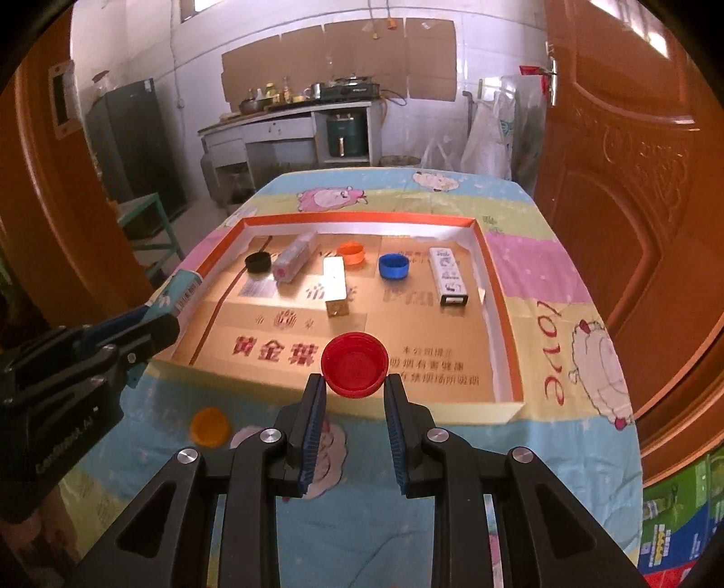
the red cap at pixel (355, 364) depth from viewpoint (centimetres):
13
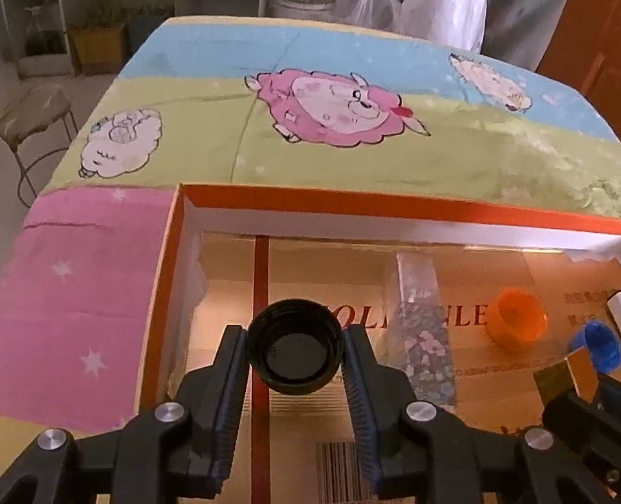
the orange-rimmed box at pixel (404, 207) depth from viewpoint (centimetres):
18
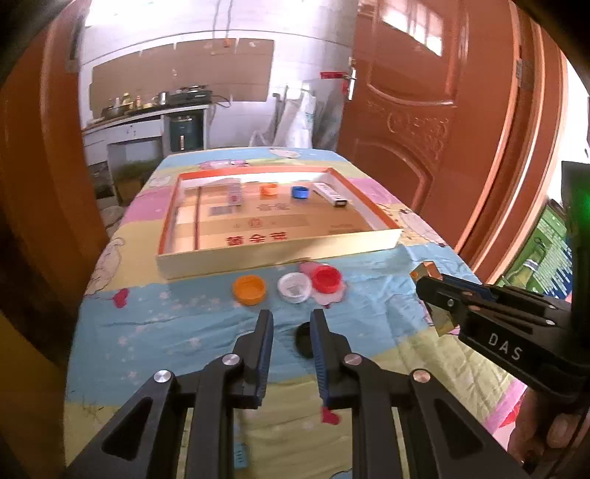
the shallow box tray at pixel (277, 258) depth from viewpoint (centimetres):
24
